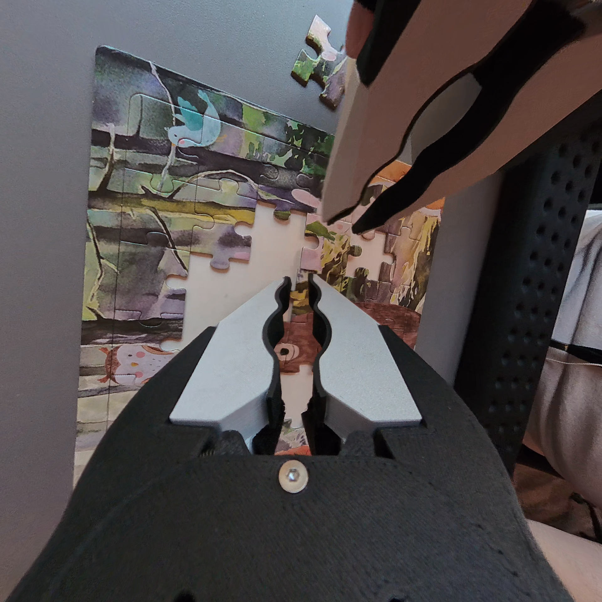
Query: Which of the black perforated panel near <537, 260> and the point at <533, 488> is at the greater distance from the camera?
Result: The point at <533, 488>
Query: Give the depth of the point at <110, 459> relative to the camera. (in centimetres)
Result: About 5.7 centimetres
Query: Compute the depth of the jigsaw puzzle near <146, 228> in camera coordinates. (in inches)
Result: About 4.9 inches
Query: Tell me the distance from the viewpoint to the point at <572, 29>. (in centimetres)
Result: About 6.7 centimetres
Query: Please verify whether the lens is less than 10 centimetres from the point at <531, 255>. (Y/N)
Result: N
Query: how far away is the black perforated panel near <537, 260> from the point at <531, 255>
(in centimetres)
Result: About 0.7 centimetres
